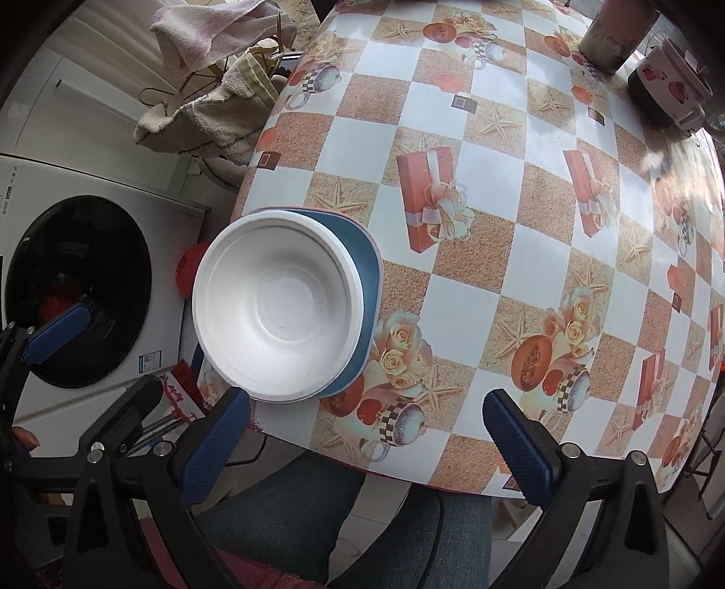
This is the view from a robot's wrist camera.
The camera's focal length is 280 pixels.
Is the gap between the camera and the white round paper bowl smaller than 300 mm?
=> Yes.
